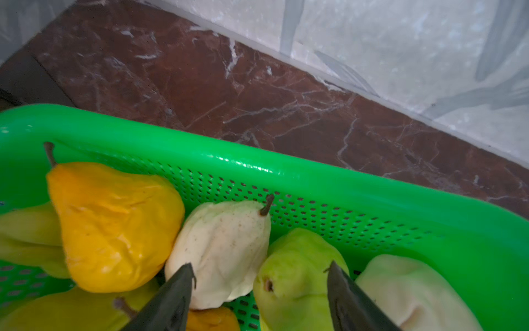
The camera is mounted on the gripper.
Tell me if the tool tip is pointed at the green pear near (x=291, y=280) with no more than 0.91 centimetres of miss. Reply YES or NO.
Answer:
NO.
